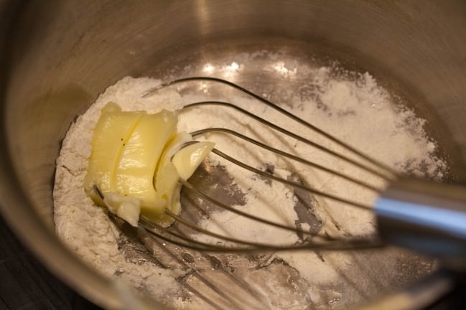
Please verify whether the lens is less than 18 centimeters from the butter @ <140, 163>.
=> no
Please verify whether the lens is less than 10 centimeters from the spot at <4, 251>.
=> no
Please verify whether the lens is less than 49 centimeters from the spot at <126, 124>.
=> yes
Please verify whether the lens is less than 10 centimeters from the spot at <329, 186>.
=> no
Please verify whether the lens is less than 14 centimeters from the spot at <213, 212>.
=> no
